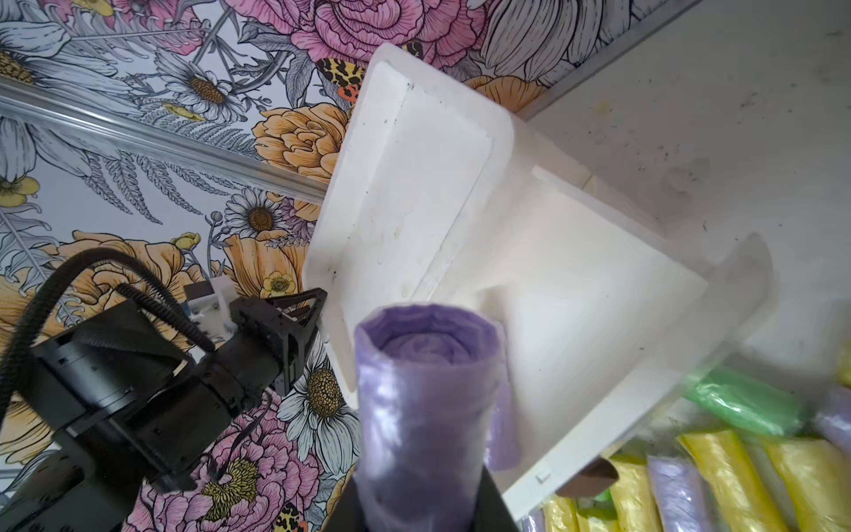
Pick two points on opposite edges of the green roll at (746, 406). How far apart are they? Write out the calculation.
Physical span ≈ 3.7 cm
Opposite edges: (738, 427), (757, 380)
Span in pixels = sqrt((757 - 738)^2 + (427 - 380)^2) = 51 px
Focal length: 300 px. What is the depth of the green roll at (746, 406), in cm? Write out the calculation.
Depth = focal length * physical span / span in pixels = 300 * 3.7 / 51 = 21.8 cm
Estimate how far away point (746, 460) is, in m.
0.23
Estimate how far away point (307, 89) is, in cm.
47.0
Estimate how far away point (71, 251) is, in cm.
48.6
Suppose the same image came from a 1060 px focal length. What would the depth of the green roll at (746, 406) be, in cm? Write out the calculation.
Depth = focal length * physical span / span in pixels = 1060 * 3.7 / 51 = 76.9 cm
